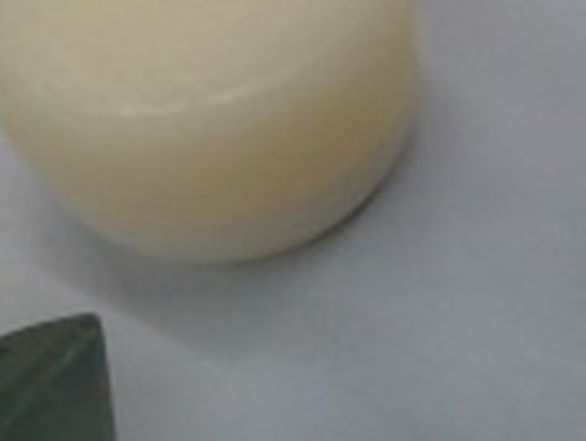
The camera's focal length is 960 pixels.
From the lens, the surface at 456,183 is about six inches away.
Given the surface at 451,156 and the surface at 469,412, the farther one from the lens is the surface at 451,156.
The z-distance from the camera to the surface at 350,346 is six inches.
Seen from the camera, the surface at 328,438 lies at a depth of six inches.
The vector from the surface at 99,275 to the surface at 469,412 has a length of three inches.
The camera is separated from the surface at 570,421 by five inches.
